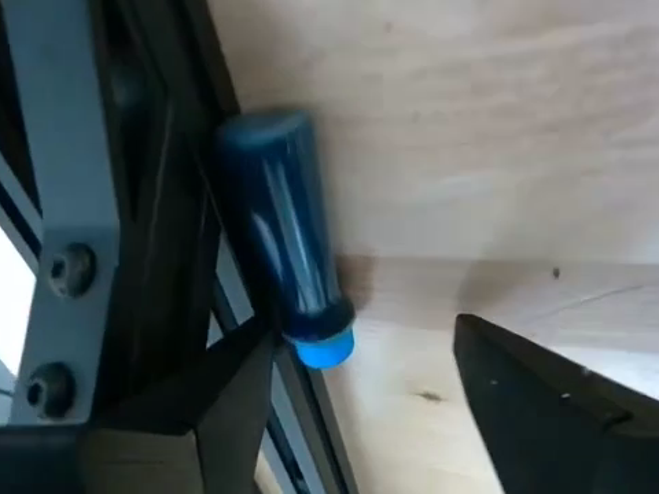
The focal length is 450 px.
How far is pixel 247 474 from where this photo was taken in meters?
0.083

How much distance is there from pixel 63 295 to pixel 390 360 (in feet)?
0.354

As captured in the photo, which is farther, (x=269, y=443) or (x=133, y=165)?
(x=269, y=443)

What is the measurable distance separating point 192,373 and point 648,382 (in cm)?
12.0

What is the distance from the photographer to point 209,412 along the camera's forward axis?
6.3cm

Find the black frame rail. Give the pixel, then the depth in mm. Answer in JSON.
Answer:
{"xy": [69, 165], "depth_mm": 72}

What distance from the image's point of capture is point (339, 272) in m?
0.134

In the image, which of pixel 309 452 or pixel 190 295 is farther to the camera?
pixel 309 452

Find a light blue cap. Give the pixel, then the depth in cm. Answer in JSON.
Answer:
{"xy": [326, 349], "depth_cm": 11.9}

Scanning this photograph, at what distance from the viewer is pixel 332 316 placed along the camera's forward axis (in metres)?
0.115

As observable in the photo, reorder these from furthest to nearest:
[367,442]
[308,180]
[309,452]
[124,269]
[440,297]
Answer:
[367,442], [309,452], [440,297], [308,180], [124,269]

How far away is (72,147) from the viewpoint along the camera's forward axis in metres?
0.072

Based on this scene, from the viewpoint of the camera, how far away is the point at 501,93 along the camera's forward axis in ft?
0.292

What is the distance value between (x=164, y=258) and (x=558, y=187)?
0.083 meters

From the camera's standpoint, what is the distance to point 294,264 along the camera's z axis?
4.09 inches

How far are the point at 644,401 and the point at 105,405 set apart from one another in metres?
0.081

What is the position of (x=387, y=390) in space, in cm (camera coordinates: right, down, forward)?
(2.1, 5.3, 16.3)

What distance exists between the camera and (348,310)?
4.75 inches

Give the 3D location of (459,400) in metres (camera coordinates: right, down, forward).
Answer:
(0.044, 0.052, 0.152)
